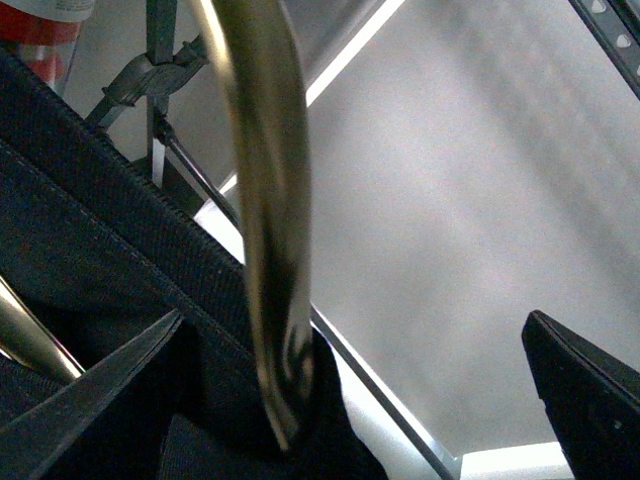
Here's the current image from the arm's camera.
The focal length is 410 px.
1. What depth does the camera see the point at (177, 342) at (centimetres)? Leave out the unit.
8.6
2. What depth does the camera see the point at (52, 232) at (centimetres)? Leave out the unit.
9.7
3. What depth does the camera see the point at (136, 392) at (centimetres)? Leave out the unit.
7.2
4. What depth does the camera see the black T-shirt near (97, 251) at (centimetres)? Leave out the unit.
9.5
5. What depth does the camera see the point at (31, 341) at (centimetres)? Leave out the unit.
10.9
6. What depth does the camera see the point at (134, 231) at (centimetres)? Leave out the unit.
8.8
